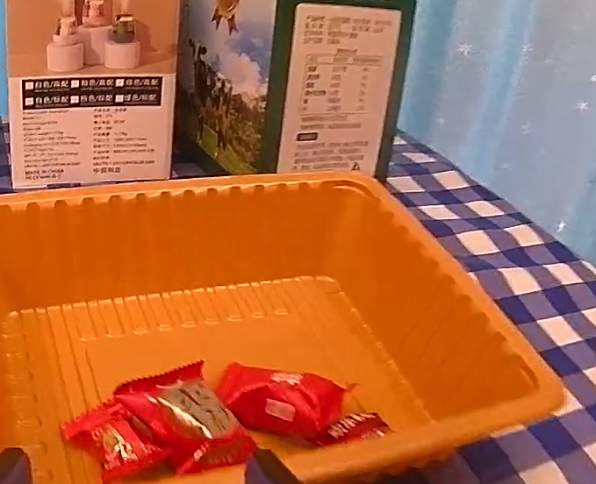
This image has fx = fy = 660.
Along the camera's viewing axis, the surface at [538, 360] is 314 mm out.
The surface at [40, 157] has a depth from the camera of 496 mm.
In camera coordinates, the surface at [446, 76] has a depth of 892 mm.
